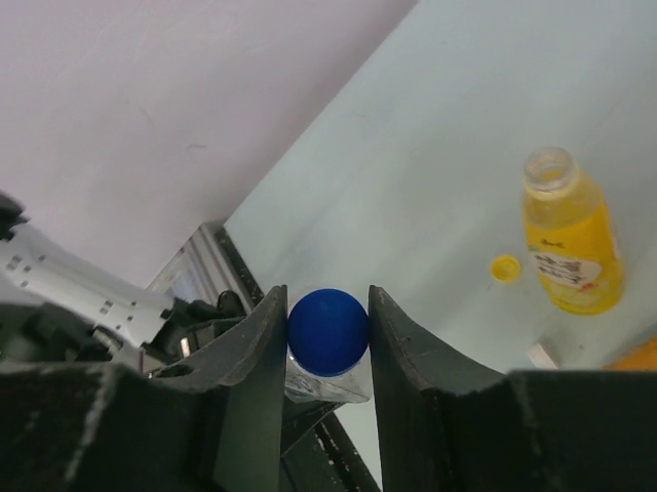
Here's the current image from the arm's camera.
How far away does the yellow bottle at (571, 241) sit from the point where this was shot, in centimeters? 26.6
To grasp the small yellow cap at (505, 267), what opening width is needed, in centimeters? 3.1
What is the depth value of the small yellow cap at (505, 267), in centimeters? 44.1
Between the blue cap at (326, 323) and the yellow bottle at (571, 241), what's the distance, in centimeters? 21.4
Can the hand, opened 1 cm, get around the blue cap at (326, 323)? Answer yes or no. no
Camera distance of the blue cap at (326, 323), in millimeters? 129
